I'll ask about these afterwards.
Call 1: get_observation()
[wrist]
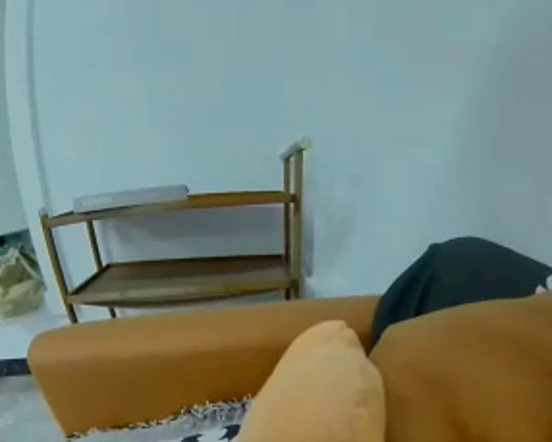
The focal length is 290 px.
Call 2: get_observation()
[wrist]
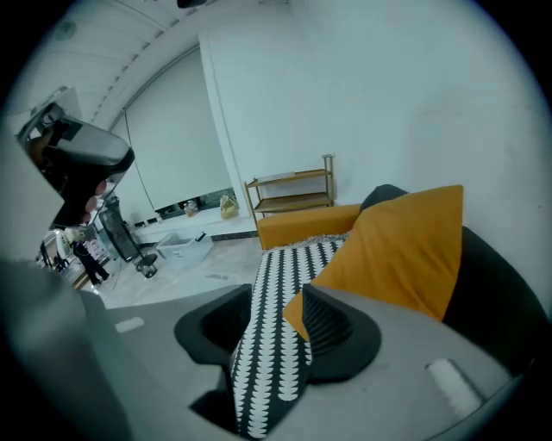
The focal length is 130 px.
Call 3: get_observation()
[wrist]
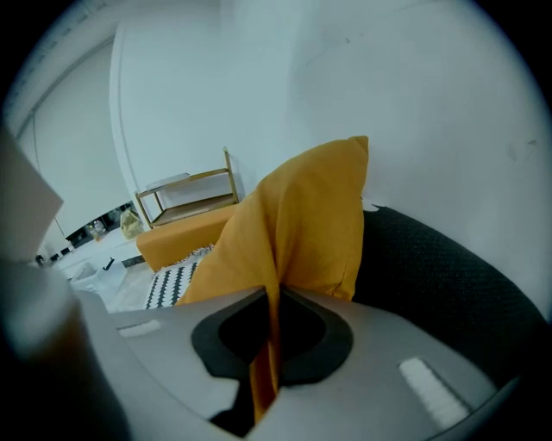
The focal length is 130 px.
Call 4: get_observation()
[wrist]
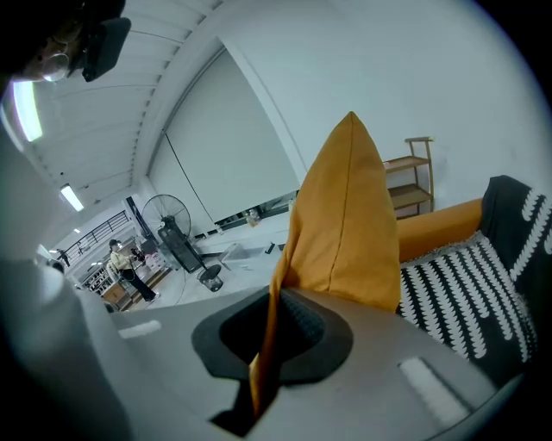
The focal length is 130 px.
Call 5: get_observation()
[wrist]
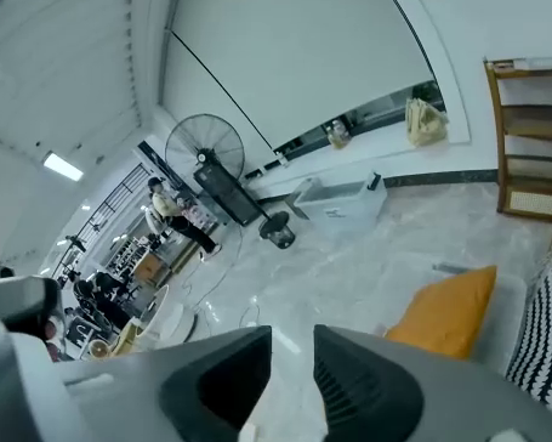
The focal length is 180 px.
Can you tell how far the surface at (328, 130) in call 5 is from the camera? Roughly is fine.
55 inches
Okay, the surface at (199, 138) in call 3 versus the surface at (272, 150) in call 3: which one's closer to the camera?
The surface at (272, 150) in call 3
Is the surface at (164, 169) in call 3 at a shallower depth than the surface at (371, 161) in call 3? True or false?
False
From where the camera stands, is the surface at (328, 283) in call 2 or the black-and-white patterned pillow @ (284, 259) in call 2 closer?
The surface at (328, 283) in call 2
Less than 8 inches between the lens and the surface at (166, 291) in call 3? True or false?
False
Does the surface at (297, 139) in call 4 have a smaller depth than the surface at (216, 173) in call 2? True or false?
True
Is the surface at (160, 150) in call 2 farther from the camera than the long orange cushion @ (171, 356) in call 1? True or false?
True
